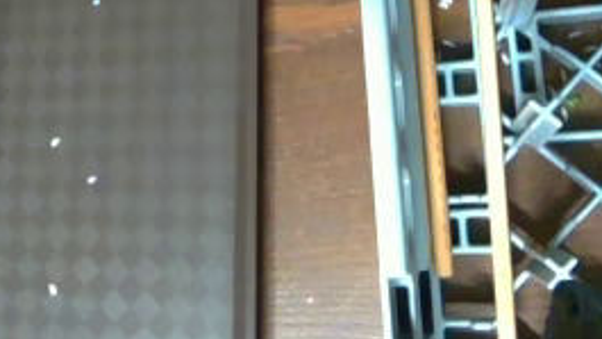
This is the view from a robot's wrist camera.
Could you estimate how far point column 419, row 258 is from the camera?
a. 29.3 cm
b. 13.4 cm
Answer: a
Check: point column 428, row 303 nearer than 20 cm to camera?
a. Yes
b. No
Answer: b
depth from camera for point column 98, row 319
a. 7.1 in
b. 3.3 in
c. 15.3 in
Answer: c
